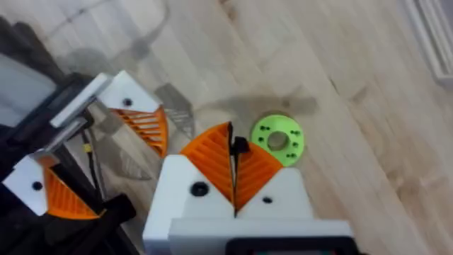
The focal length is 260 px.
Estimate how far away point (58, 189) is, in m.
0.279
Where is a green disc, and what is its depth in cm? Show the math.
Location: (277, 134)
Opposite edges: (259, 120), (301, 152)
Span in the image = √((301 − 259)² + (152 − 120)²) = 53 px
Physical span ≈ 8.8 cm
Distance from the camera = focal length × physical span / span in the image = 260 × 8.8 / 53 = 43.2 cm
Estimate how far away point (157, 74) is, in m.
0.435
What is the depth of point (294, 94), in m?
0.436
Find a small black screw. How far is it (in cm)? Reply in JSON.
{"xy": [200, 188], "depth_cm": 14.4}
